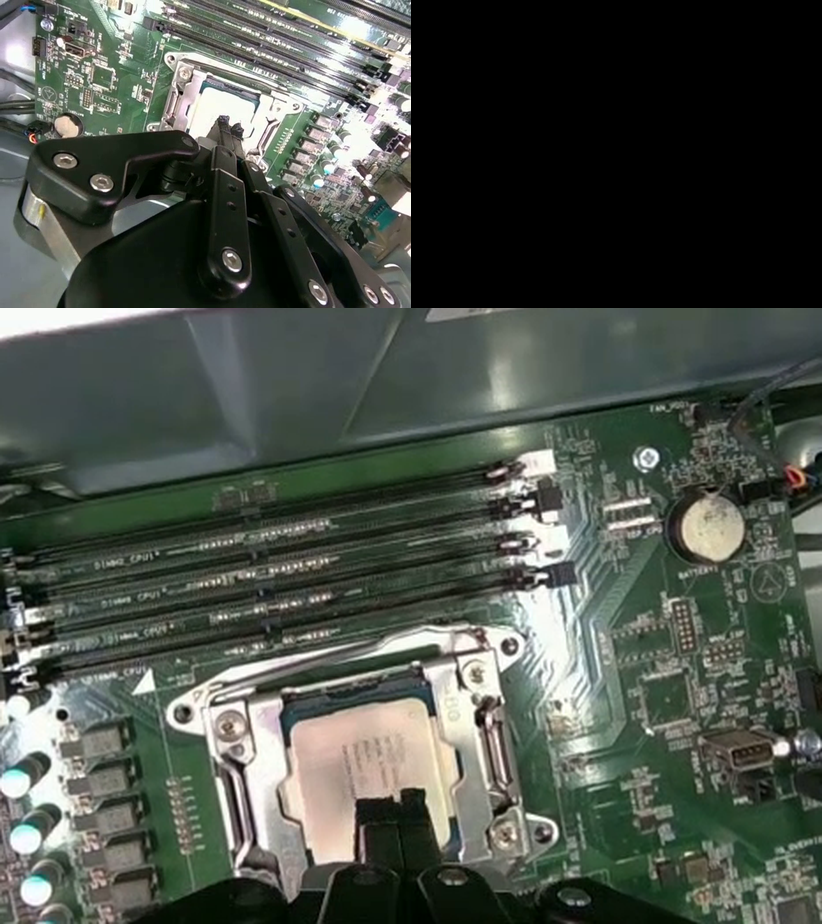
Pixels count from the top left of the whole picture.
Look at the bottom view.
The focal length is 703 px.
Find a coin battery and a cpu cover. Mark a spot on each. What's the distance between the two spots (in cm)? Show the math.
Coin battery: at (708, 525), depth ≈ 20.5 cm
Cpu cover: at (489, 732), depth ≈ 19.7 cm
Offset in the image plane ≈ 8.8 cm
Depth offset = 20.5 - 19.7 = 0.8 cm
Total distance = √(offset in the image plane² + depth offset²) = √(8.8² + 0.8²) = 8.8 cm
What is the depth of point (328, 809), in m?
0.19
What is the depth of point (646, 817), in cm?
20.7
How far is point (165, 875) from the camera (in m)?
0.19
